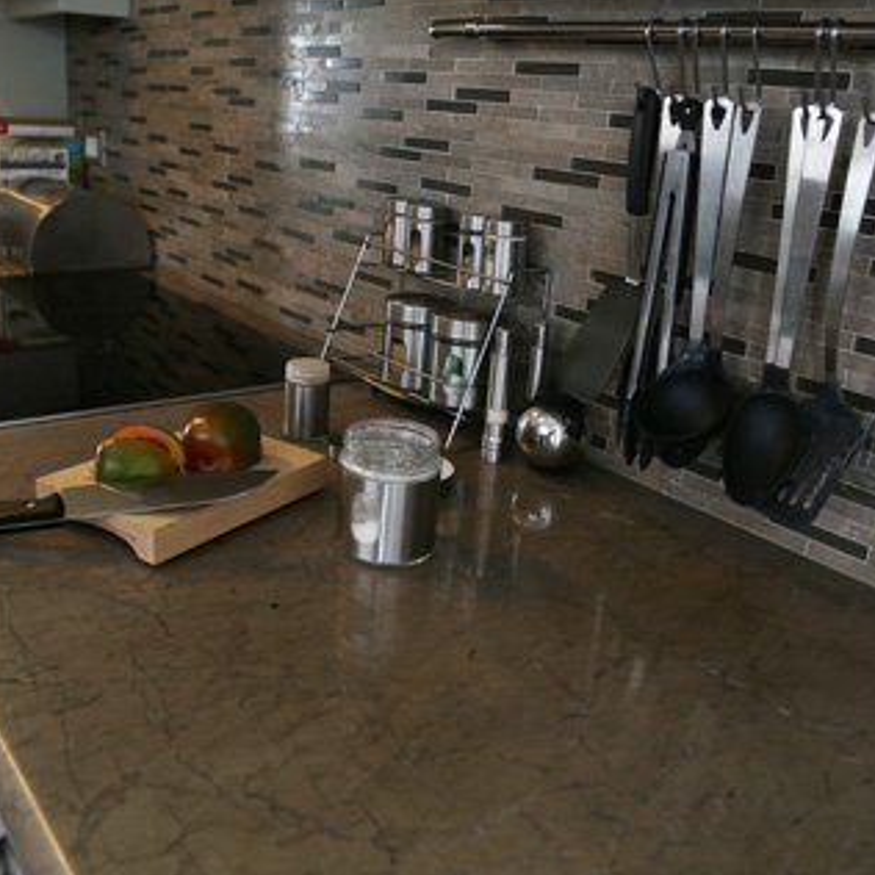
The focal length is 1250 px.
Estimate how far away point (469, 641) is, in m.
0.863
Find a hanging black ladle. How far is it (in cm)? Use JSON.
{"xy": [773, 402], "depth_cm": 96.2}
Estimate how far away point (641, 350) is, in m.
1.053
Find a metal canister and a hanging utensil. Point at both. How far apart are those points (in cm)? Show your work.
Metal canister: pixel (389, 491), depth ≈ 92.3 cm
Hanging utensil: pixel (832, 394), depth ≈ 95.1 cm
Offset across the image ≈ 34.3 cm
Depth offset = 95.1 - 92.3 = 2.8 cm
Distance = √(offset across the image² + depth offset²) = √(34.3² + 2.8²) = 34.4 cm
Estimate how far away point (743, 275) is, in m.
1.031
